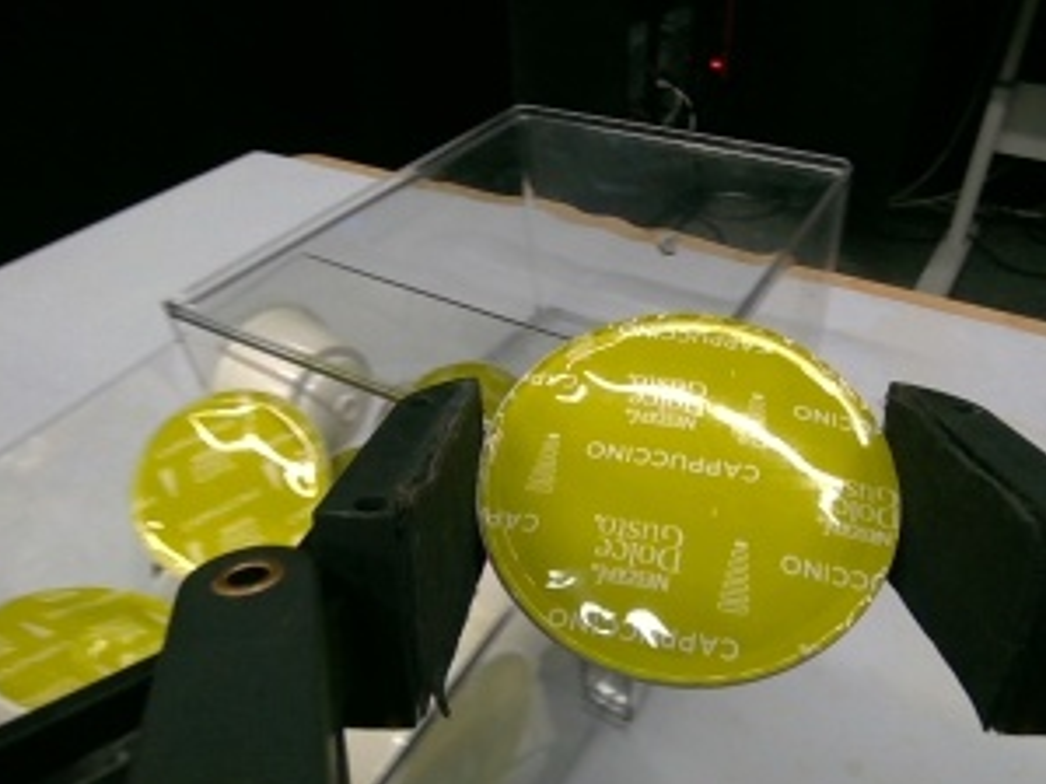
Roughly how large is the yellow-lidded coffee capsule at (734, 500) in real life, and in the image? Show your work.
Actual size ≈ 5.1 cm
Edge pixels: (481, 500), (897, 500)
Size in pixels = 897 − 481 = 416 px
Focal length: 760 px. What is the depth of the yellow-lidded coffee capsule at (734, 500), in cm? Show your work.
Depth = focal length × actual size ÷ size in pixels = 760 × 5.1 ÷ 416 = 9.3 cm
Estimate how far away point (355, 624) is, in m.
0.07
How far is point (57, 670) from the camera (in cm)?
16.4
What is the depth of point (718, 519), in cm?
9.2
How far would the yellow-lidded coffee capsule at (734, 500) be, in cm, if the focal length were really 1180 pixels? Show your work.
Depth = focal length × actual size ÷ size in pixels = 1180 × 5.1 ÷ 416 = 14.5 cm
